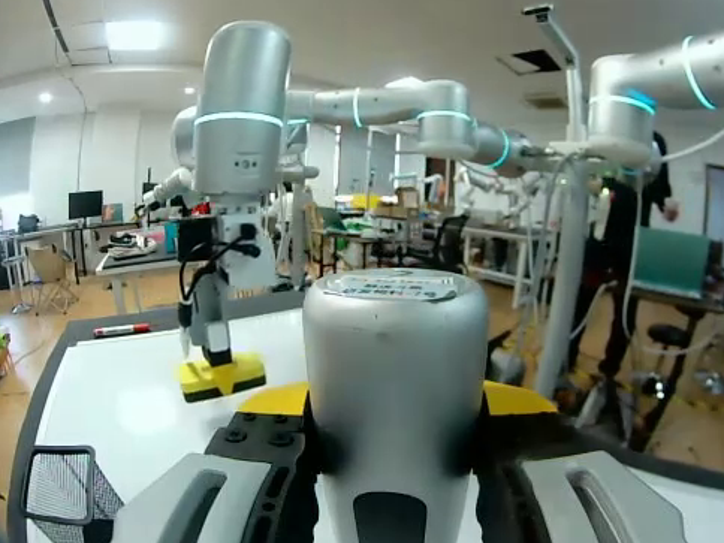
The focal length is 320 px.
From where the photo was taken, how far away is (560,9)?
140.7 centimetres

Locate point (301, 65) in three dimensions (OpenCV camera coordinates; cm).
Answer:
(-80.8, -243.9, 317.6)

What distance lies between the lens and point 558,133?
3.70 metres

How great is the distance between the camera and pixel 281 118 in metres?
0.30

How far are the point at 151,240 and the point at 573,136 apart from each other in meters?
1.95

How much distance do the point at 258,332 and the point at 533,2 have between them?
267.1 centimetres

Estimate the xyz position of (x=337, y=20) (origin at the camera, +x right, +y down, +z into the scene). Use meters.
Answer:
(-0.302, -2.208, 2.162)

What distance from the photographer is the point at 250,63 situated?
0.808ft

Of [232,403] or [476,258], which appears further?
[476,258]

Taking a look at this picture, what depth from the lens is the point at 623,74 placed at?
0.29m

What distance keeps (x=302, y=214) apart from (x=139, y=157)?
335.4 centimetres

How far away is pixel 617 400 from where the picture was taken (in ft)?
2.30

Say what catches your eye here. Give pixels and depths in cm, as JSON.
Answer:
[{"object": "probe", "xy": [395, 388], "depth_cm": 6.1}]

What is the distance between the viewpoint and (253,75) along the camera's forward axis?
0.25 meters

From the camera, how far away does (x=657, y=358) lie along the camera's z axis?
1.50 metres

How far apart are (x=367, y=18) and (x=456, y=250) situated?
2207mm

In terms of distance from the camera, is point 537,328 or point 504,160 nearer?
point 504,160

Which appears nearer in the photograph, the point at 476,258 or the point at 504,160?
the point at 504,160
